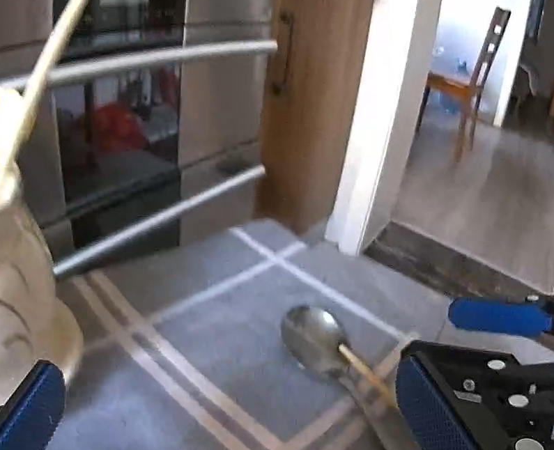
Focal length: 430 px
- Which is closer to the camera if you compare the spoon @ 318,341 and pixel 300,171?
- The spoon @ 318,341
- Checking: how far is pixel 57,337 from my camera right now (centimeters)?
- 18.6 cm
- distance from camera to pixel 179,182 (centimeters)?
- 62.5 cm
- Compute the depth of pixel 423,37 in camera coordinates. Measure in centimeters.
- 102.5 cm
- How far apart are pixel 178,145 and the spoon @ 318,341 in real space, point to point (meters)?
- 0.429 m
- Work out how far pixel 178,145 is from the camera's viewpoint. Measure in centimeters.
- 59.4 cm
